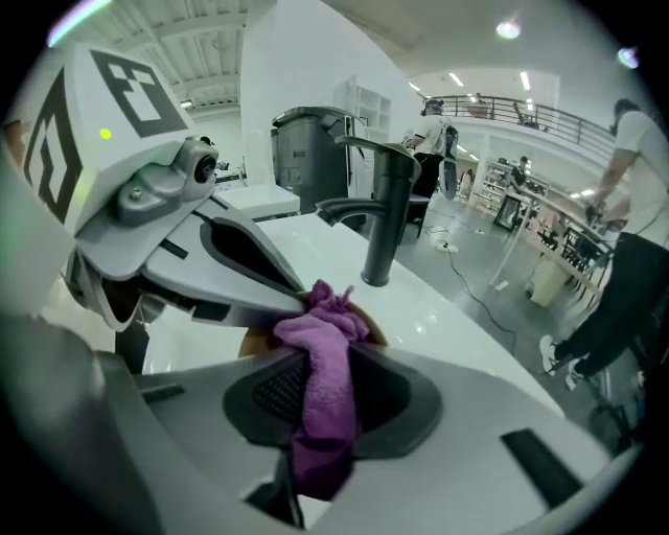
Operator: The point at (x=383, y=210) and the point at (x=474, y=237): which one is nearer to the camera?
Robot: That would be the point at (x=383, y=210).
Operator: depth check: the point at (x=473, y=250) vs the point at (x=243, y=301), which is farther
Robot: The point at (x=473, y=250) is the farther one.
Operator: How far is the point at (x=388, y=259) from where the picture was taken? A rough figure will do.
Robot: I'd say 0.21 metres.
